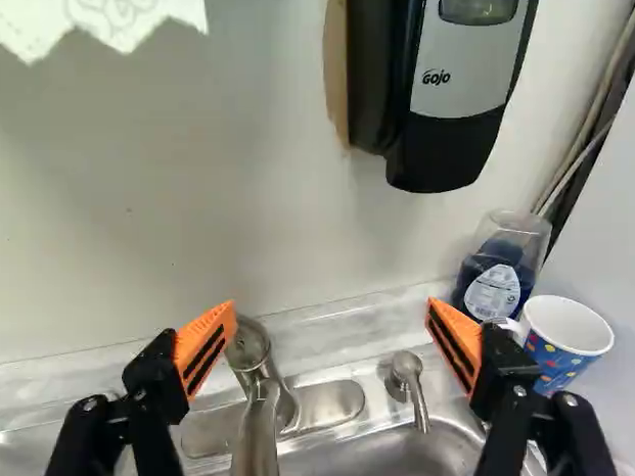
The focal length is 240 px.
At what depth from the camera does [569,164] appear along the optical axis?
31.4 centimetres

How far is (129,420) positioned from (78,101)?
259 millimetres

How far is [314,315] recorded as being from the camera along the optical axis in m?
0.387

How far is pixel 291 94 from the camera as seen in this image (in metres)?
0.240

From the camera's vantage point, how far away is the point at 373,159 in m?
0.287

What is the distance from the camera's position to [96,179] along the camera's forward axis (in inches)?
9.85

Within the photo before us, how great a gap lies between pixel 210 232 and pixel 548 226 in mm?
407

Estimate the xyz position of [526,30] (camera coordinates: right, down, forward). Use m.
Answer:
(0.141, -0.141, 0.159)

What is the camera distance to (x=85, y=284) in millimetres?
309

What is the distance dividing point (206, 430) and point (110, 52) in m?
0.443

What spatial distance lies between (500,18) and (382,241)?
0.821ft

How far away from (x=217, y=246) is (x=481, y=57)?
31.0 cm

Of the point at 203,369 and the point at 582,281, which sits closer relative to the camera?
the point at 203,369

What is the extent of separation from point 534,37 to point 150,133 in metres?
0.394

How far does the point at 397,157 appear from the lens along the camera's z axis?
0.651ft

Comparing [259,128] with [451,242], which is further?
[451,242]

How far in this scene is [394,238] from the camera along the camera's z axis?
35.4cm

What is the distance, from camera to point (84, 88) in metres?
0.211

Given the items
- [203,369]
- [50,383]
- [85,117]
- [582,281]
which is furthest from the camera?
[50,383]

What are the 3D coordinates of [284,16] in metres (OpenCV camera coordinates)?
(-0.027, -0.184, 0.209)

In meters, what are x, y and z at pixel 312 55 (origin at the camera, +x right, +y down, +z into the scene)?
(-0.004, -0.165, 0.227)

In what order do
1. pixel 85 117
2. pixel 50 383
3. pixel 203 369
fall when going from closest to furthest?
pixel 203 369 < pixel 85 117 < pixel 50 383
